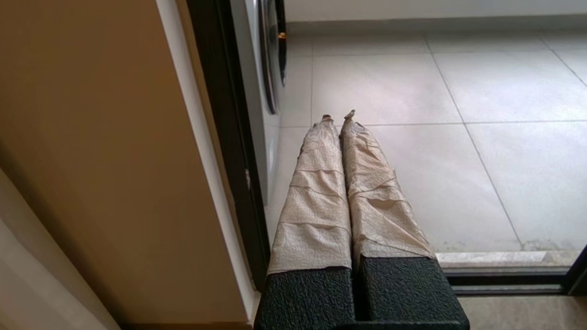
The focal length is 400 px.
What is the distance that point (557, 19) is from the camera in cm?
204.1

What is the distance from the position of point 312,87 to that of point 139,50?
1380 mm

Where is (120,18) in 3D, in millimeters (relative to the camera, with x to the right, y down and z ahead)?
(-187, -158, 429)

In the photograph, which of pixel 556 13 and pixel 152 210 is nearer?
pixel 152 210

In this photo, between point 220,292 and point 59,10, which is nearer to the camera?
point 59,10

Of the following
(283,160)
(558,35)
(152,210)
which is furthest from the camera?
(558,35)

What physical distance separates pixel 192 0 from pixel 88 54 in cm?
13.9

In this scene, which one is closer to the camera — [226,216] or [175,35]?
[175,35]

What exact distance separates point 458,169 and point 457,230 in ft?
0.887

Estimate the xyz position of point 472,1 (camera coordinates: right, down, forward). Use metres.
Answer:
(0.918, -0.841, 1.998)

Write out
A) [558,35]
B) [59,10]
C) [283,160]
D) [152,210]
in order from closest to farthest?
[59,10], [152,210], [283,160], [558,35]

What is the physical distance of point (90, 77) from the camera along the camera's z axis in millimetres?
481

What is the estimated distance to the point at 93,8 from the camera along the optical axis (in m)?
0.423

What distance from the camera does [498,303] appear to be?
3.166 feet

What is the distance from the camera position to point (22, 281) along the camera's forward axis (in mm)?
592

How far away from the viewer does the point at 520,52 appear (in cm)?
190.9

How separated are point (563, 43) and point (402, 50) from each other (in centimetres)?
80.3

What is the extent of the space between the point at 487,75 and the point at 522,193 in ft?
2.441

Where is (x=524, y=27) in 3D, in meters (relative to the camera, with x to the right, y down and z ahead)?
(1.234, -0.737, 2.079)

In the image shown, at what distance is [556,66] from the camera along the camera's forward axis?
1795 mm

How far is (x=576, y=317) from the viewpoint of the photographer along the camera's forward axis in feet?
3.035

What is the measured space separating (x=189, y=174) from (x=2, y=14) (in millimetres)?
285

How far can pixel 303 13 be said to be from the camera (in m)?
2.097
